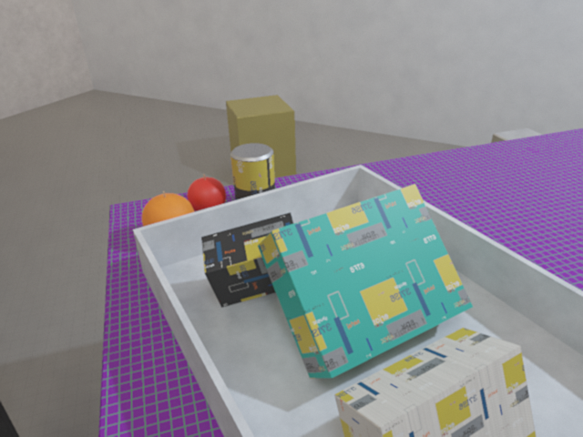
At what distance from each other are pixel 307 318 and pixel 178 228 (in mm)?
293

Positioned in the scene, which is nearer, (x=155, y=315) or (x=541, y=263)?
(x=155, y=315)

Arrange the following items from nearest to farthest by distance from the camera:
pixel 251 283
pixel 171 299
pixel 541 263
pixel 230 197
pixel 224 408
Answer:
pixel 224 408, pixel 171 299, pixel 251 283, pixel 541 263, pixel 230 197

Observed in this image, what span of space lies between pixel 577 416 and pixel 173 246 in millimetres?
539

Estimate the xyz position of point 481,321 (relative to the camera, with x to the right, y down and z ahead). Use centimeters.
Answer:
(23.8, 12.9, 58.3)

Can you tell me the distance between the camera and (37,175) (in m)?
2.558

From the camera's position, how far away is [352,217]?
529 mm

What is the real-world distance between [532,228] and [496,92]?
2.009 m

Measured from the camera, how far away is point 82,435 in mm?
1187

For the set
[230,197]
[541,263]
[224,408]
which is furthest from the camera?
[230,197]

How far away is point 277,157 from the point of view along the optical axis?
90.68 inches

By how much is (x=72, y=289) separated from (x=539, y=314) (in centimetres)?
158.4

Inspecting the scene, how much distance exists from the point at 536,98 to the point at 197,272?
92.88 inches

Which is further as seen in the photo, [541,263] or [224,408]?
[541,263]

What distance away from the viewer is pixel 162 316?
61.3cm

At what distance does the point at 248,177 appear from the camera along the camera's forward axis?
31.12 inches

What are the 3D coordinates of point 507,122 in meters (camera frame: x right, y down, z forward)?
(1.187, -0.527, 2.556)

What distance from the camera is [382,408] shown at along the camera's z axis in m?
0.359

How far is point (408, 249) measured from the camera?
540 mm

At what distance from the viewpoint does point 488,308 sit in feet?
1.982

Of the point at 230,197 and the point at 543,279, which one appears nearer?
the point at 543,279

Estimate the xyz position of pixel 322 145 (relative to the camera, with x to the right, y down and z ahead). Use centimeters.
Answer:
(18.4, -44.3, 281.0)
